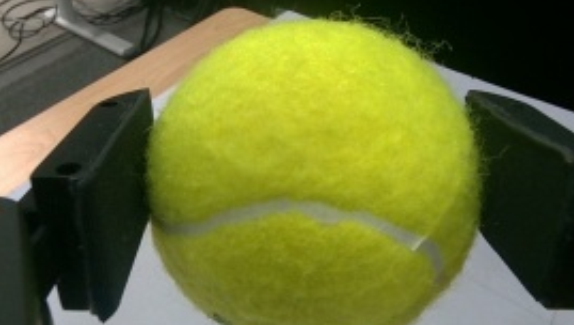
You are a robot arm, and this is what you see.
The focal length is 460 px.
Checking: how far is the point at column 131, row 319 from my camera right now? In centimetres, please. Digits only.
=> 30.1
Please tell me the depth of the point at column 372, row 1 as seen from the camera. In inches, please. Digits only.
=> 52.2
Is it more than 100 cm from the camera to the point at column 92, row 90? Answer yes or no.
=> no
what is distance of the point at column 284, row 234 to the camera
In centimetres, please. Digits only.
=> 8.2
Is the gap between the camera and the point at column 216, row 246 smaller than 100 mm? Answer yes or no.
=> yes
